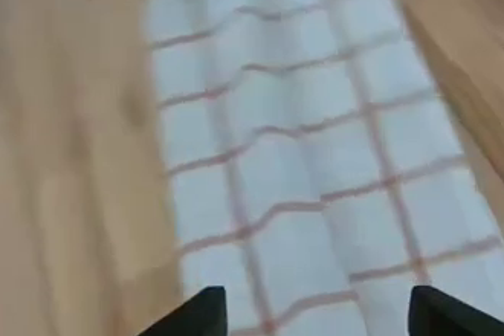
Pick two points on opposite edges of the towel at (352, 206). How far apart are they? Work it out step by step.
Actual span ≈ 19.2 cm
Edges: (176, 232), (476, 189)
Span in pixels = √((476 - 176)² + (232 - 189)²) = 303 px
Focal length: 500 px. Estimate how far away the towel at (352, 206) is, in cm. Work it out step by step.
Depth = focal length · actual span / span in pixels = 500 · 19.2 / 303 = 31.7 cm
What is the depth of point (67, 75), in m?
0.408
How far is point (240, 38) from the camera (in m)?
0.394
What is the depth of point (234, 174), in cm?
33.8
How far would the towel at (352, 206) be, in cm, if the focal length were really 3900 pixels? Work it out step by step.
Depth = focal length · actual span / span in pixels = 3900 · 19.2 / 303 = 247.1 cm
